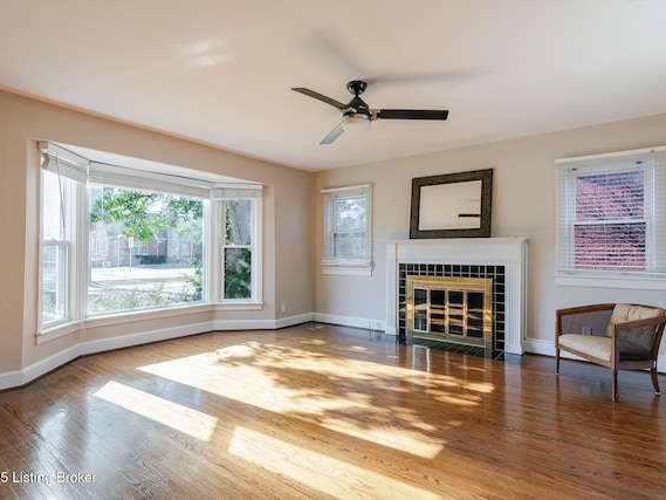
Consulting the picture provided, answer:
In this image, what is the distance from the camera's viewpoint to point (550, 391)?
3.19 m

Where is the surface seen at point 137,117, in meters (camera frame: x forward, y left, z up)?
(3.84, 2.01, 1.36)

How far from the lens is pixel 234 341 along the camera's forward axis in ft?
16.3

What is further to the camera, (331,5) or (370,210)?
(370,210)

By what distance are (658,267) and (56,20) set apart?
5.33 meters

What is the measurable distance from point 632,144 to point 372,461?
13.3 feet

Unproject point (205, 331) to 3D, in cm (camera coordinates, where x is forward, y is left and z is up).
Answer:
(549, 188, -121)

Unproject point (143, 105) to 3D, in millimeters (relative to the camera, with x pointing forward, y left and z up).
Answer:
(3525, 1786, 1358)

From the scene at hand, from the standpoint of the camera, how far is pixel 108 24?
2.27m

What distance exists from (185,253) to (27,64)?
3007 mm

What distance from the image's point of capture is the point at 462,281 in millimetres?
4639

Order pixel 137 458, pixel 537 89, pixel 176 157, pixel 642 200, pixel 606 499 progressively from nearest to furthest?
pixel 606 499, pixel 137 458, pixel 537 89, pixel 642 200, pixel 176 157

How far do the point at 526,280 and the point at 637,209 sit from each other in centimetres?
130

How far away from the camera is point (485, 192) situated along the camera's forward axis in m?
4.67

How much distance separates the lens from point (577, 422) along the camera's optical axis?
2.62 m

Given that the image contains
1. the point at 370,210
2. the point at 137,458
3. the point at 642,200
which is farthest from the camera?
the point at 370,210

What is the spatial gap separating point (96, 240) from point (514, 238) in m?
4.98

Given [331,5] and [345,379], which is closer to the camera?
[331,5]

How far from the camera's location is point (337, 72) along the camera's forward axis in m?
2.84

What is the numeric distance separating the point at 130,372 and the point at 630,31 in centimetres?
484

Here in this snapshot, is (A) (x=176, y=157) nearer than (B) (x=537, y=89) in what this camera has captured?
No

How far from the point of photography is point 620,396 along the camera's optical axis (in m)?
3.08

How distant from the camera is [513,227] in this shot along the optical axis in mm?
4527
